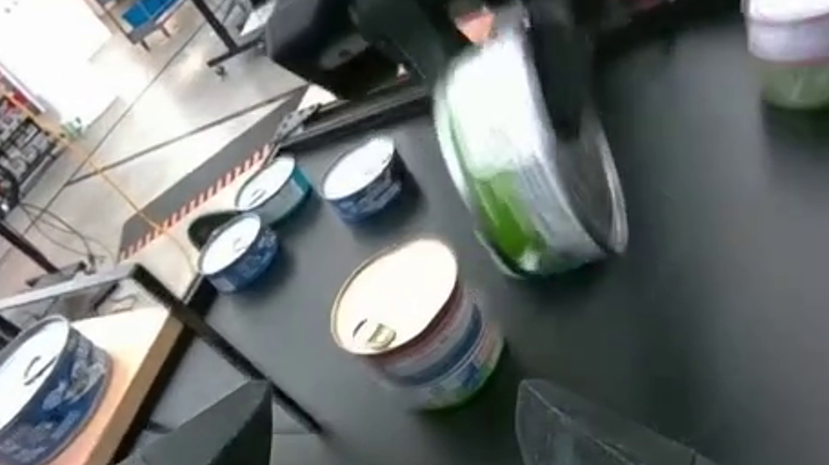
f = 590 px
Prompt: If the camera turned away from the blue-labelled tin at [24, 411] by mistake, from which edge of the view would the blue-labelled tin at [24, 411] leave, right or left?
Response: Left.

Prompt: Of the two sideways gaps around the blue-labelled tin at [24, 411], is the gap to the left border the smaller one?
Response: Yes.

